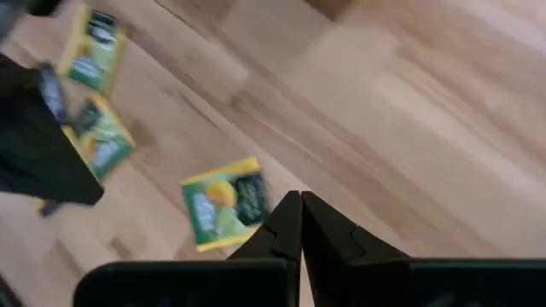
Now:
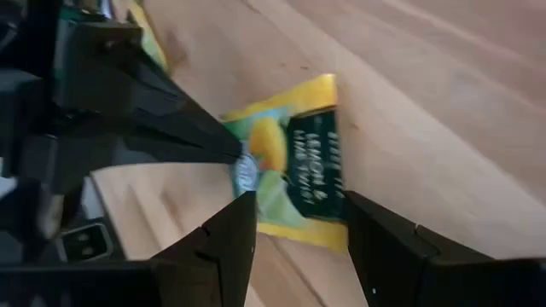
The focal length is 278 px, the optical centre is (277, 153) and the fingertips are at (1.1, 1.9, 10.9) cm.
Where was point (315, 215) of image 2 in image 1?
[253, 224]
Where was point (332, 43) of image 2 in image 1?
[255, 145]
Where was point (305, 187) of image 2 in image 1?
[248, 210]
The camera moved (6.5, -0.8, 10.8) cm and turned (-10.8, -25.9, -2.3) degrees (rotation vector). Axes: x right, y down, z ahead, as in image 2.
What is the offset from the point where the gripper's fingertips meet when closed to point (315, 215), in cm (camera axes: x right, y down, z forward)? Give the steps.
Same point in image 1: (253, 224)
Lens distortion: small
Corrected for the turn = (253, 224) rotated by (10.8, 25.9, 2.3) degrees = (381, 174)
Shift in x = 381 - 315 = 66 px
Pixels from centre = 381 - 277 = 104 px
Depth = (focal length * move right - pixels from centre * move ahead) / shift = (278 * 6.5 - 104 * 10.8) / 66 = (1807 - 1123.2) / 66 = 683.8 / 66 = 10.4 cm
Right of the camera = (x - centre x) * depth / focal length = (315 - 277) * 10.4 / 278 = 1.4 cm
Down from the camera = (y - centre y) * depth / focal length = (215 - 153) * 10.4 / 278 = 2.3 cm
From the fingertips = (right, down, depth) - fingertips = (1.4, 2.3, 10.4) - (1.1, 1.9, 10.9) = (0.3, 0.4, -0.5) cm
Between the fingers? yes
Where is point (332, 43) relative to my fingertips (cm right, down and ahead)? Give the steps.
Same point in image 1: (255, 145)
Lens distortion: small
Corrected for the turn = (255, 145) rotated by (10.8, 25.9, 2.3) degrees = (389, 90)
Shift in x = 389 - 332 = 57 px
Pixels from centre = 389 - 277 = 112 px
Depth = (focal length * move right - pixels from centre * move ahead) / shift = (278 * 6.5 - 112 * 10.8) / 57 = (1807 - 1209.6) / 57 = 597.4 / 57 = 10.5 cm
Right of the camera = (x - centre x) * depth / focal length = (332 - 277) * 10.5 / 278 = 2.1 cm
Down from the camera = (y - centre y) * depth / focal length = (43 - 153) * 10.5 / 278 = -4.2 cm
From the fingertips = (right, down, depth) - fingertips = (2.1, -4.2, 10.5) - (1.1, 1.9, 10.9) = (1.0, -6.1, -0.4) cm
Between the fingers? no
